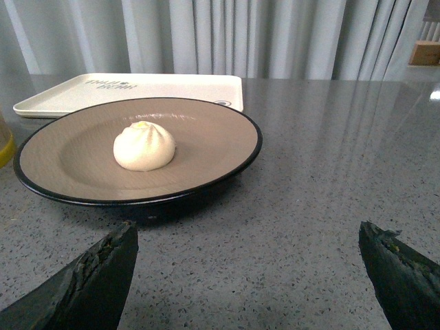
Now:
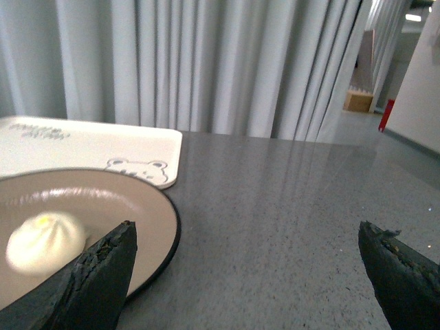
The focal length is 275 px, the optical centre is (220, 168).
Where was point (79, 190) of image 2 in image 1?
[160, 114]
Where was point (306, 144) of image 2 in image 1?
[372, 83]
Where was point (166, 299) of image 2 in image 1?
[251, 196]
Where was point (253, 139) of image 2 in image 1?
[313, 81]
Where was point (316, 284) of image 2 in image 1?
[399, 190]
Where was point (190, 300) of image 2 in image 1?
[274, 198]
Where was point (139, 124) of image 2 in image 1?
[197, 74]
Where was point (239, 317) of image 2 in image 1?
[323, 211]
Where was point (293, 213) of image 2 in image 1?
[366, 137]
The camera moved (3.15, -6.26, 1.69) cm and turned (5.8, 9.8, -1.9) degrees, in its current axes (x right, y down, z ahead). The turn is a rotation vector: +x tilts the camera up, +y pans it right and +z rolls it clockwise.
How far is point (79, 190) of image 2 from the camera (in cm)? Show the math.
Match in image 1: (160, 114)
Lens distortion: small
Without the rotation = (160, 114) rotated by (-5.8, -9.8, 1.9) degrees = (111, 138)
Shift in y = 138 - 190 = -52 px
Pixels from centre = 138 - 168 = -30 px
Depth = (focal length * move down - pixels from centre * move ahead) / shift = (275 * (-6.26) - (-30) * 1.69) / (-52) = (-1721.5 - (-50.7)) / (-52) = -1670.8 / (-52) = 32.1 cm
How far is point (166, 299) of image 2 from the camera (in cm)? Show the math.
Match in image 1: (251, 196)
Lens distortion: small
Without the rotation = (251, 196) rotated by (-5.8, -9.8, 1.9) degrees = (202, 225)
Shift in y = 225 - 299 = -74 px
Pixels from centre = 225 - 168 = 57 px
Depth = (focal length * move down - pixels from centre * move ahead) / shift = (275 * (-6.26) - 57 * 1.69) / (-74) = (-1721.5 - 96.33) / (-74) = -1817.83 / (-74) = 24.6 cm
